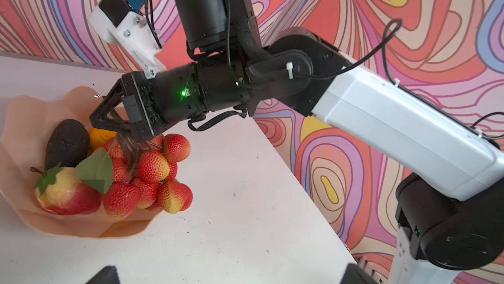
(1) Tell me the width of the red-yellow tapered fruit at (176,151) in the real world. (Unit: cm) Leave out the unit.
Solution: 3.8
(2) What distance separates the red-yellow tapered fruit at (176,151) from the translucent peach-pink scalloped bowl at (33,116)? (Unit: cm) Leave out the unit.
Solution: 20.9
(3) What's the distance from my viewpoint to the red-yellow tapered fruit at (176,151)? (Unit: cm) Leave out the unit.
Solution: 32.0
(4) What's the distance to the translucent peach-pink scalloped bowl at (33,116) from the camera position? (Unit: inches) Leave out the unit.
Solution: 12.6
